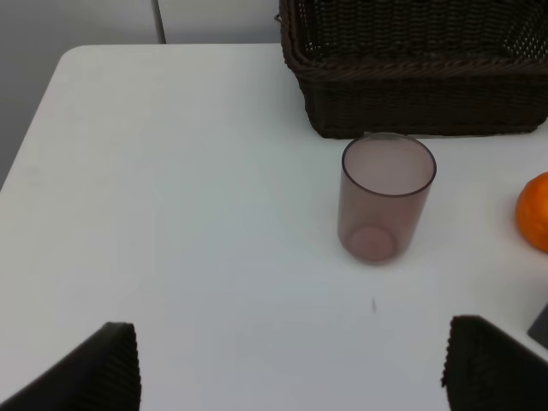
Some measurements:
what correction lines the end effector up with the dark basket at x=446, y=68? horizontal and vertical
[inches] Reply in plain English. 5.7 in to the right and 0.4 in up to line up with the dark basket at x=446, y=68.
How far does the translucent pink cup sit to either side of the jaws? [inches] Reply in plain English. Just about 3.3 in to the right.
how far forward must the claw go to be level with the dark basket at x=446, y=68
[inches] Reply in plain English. I'd say 14.2 in.
